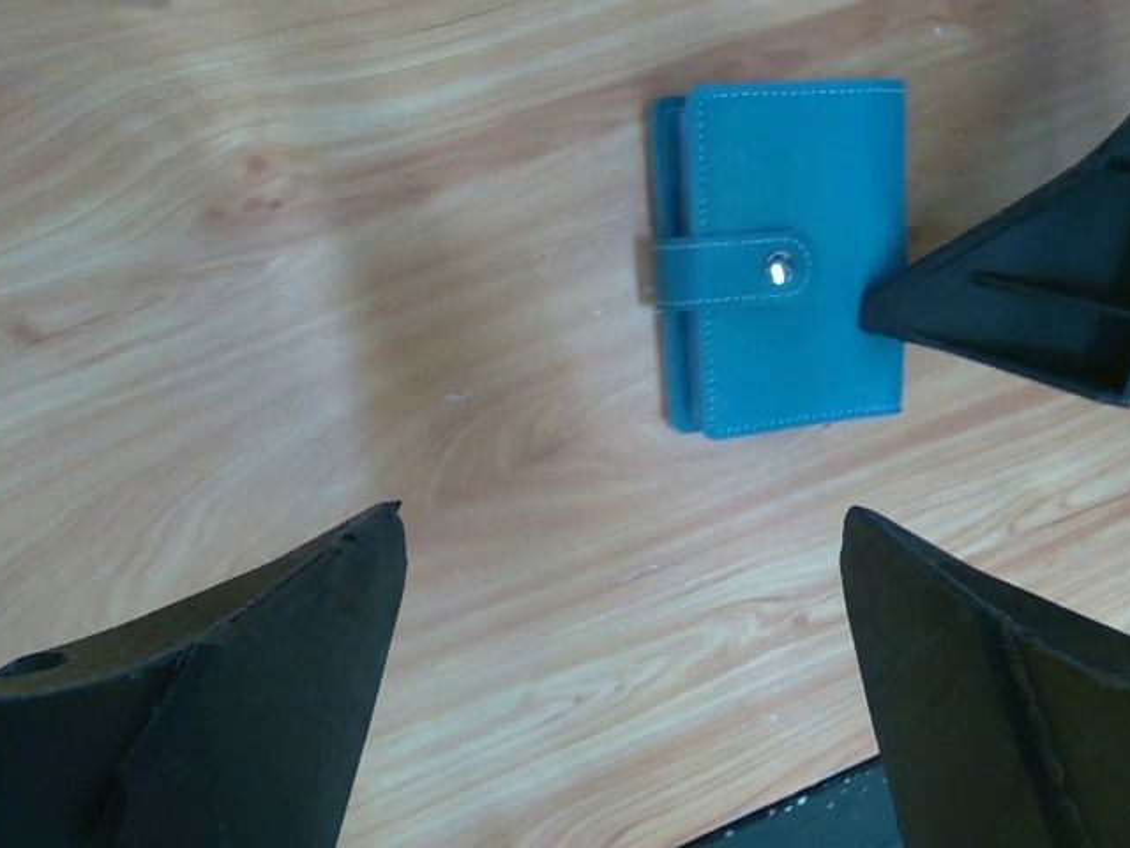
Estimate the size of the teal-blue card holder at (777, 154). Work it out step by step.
Physical size ≈ 10.2 cm
Opposite edges: (777, 83), (782, 427)
Apparent size = sqrt((782 - 777)^2 + (427 - 83)^2) = 344 px
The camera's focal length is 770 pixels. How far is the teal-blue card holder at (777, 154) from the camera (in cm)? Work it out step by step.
Distance = focal length * physical size / apparent size = 770 * 10.2 / 344 = 22.8 cm
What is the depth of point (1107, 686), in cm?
6.9
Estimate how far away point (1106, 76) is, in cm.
26.1
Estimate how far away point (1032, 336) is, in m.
0.21
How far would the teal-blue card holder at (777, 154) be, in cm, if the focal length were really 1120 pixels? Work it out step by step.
Distance = focal length * physical size / apparent size = 1120 * 10.2 / 344 = 33.2 cm
